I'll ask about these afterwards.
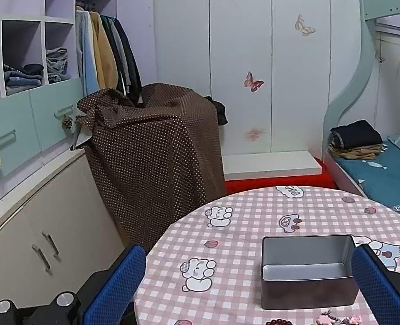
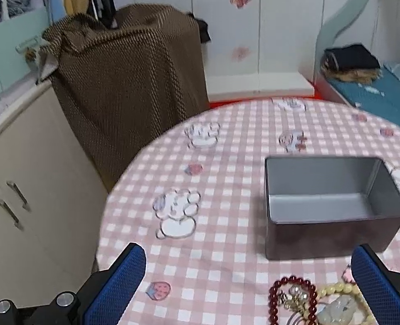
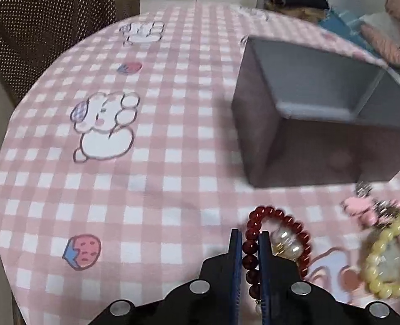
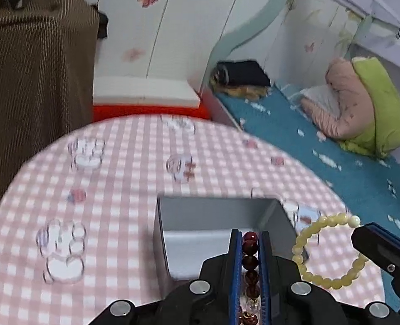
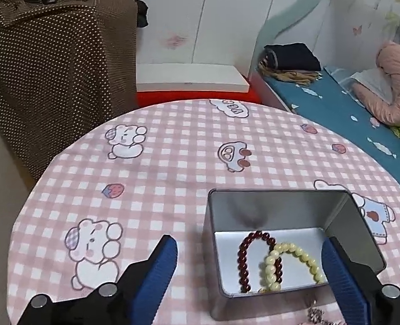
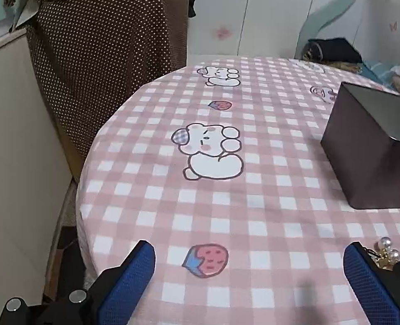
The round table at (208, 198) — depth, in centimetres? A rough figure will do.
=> 18 cm
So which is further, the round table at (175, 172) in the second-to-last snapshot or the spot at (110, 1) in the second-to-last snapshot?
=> the spot at (110, 1) in the second-to-last snapshot
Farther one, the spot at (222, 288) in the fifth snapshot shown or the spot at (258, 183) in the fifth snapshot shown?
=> the spot at (258, 183) in the fifth snapshot shown
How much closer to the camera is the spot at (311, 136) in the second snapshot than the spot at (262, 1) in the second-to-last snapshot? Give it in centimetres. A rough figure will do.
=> 86 cm
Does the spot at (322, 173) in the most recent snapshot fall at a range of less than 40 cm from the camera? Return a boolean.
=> true
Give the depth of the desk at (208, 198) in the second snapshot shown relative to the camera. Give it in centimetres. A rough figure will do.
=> 33 cm
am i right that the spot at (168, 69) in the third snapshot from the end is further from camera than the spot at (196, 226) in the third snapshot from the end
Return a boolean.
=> true
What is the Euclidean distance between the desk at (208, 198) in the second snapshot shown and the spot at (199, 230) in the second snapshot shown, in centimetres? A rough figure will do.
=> 5 cm
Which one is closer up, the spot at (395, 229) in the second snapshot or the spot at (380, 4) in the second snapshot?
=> the spot at (395, 229) in the second snapshot
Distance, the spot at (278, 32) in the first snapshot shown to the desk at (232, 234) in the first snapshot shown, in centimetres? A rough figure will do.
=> 141 cm
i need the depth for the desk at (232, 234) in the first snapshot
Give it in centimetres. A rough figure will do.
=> 50 cm
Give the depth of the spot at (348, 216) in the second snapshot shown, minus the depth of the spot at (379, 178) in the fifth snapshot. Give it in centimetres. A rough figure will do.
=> -8 cm
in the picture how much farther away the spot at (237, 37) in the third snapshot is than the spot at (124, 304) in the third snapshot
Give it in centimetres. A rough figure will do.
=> 25 cm
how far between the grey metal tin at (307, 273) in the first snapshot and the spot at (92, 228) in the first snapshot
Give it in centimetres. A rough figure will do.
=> 92 cm
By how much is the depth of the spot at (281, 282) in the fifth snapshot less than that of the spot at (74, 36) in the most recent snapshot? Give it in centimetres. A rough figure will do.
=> 45 cm
